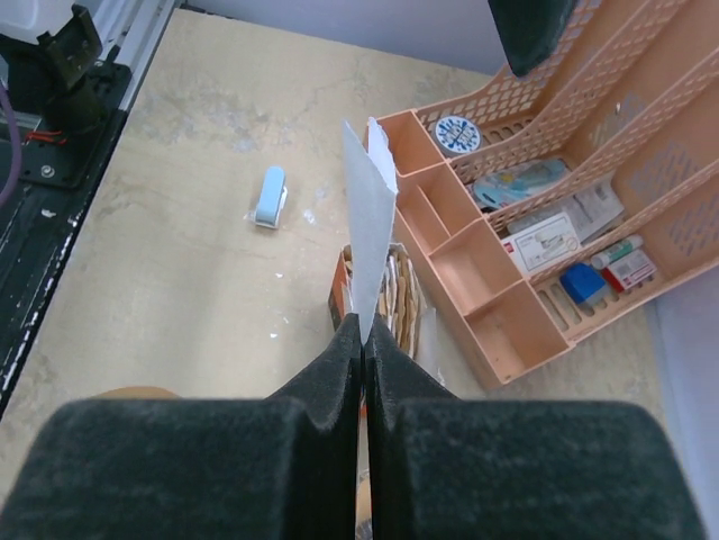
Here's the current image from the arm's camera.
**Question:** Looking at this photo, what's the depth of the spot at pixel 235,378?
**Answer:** Roughly 455mm

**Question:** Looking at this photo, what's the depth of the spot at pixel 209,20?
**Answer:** Roughly 661mm

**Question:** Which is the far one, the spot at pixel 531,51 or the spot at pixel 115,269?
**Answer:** The spot at pixel 115,269

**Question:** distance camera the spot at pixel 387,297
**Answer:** Roughly 375mm

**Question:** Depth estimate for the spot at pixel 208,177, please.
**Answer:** Roughly 547mm

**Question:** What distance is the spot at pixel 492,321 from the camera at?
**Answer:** Roughly 530mm

